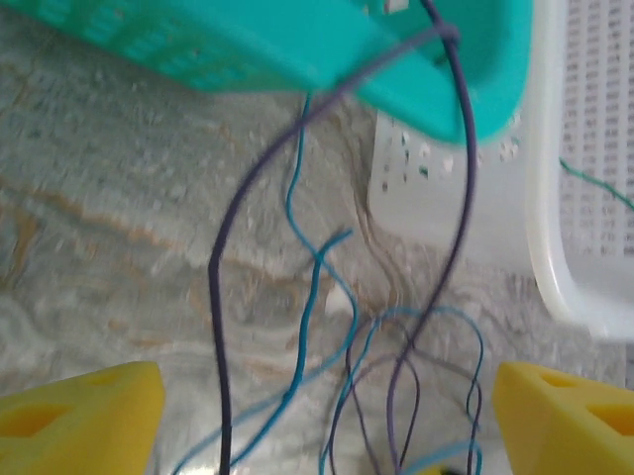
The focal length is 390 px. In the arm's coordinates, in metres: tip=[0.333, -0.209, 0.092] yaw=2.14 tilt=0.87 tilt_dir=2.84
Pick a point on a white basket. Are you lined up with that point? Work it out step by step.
White basket: pixel (533, 210)
Where the gripper would land if it went straight down: (197, 339)
Offset right in the picture ≈ 0.047 m
Offset up in the picture ≈ 0.044 m
Picture right, in the arm's axes = (cos(yaw), sin(yaw)) = (cos(2.14), sin(2.14)) = (-0.539, 0.842)
Picture up, in the arm's axes = (-sin(yaw), cos(yaw)) = (-0.842, -0.539)
Move = offset right · picture right + offset up · picture up = 0.047 · (-0.539, 0.842) + 0.044 · (-0.842, -0.539) = (-0.062, 0.016) m
Goal = tip + move = (0.333, -0.209) + (-0.062, 0.016) = (0.271, -0.193) m
Distance to move = √((-0.062)² + 0.016²) = 0.064 m
Lined up (within 0.02 m)? 0.064 ≥ 0.02, so no
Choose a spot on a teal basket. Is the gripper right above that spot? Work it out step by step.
Teal basket: pixel (318, 30)
Where the gripper would land if it went straight down: (197, 339)
Offset right in the picture ≈ -0.030 m (as if seen from straight overhead; perspective puts the point's pixel right of the landing spot)
Offset up in the picture ≈ 0.061 m
Picture right, in the arm's axes = (cos(yaw), sin(yaw)) = (cos(2.14), sin(2.14)) = (-0.539, 0.842)
Picture up, in the arm's axes = (-sin(yaw), cos(yaw)) = (-0.842, -0.539)
Move = offset right · picture right + offset up · picture up = -0.030 · (-0.539, 0.842) + 0.061 · (-0.842, -0.539) = (-0.035, -0.058) m
Goal = tip + move = (0.333, -0.209) + (-0.035, -0.058) = (0.298, -0.267) m
Distance to move = √((-0.035)² + (-0.058)²) = 0.068 m
Lined up (within 0.02 m)? 0.068 ≥ 0.02, so no
